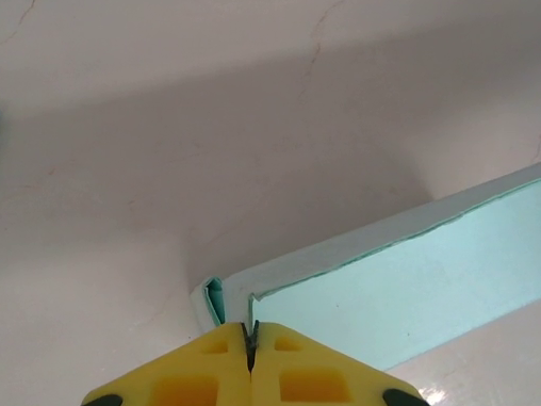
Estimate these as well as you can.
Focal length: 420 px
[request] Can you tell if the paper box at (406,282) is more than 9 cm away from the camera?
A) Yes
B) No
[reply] A
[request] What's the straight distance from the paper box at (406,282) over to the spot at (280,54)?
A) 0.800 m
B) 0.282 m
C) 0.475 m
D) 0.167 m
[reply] D
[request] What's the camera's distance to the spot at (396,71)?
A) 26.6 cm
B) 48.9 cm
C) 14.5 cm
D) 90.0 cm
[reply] A
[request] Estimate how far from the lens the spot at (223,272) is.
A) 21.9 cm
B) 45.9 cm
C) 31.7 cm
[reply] A
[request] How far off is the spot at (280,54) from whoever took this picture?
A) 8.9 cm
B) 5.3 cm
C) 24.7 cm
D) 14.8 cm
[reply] C
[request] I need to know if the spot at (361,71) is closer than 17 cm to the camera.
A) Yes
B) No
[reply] B
